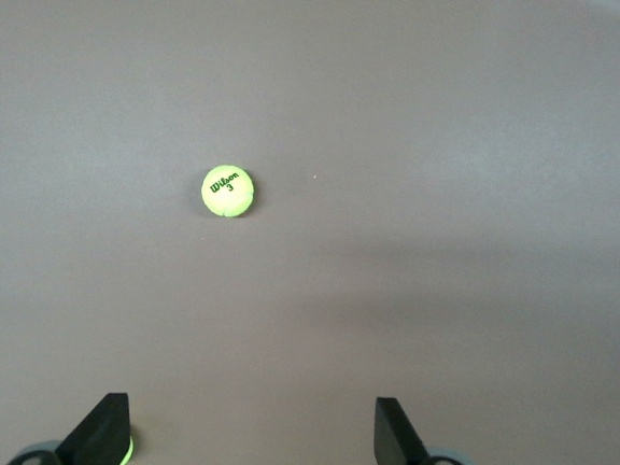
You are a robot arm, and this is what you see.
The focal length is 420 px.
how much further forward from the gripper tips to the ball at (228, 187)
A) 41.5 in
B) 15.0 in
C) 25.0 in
B

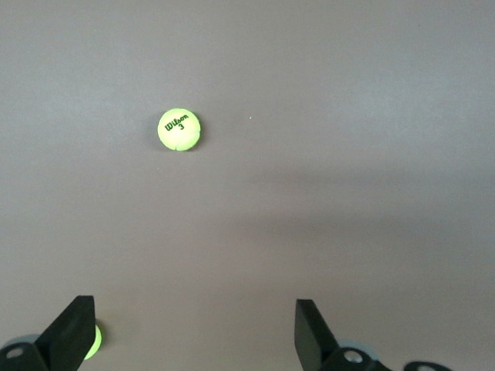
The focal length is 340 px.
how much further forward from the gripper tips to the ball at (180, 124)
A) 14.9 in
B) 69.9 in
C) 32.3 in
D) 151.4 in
A

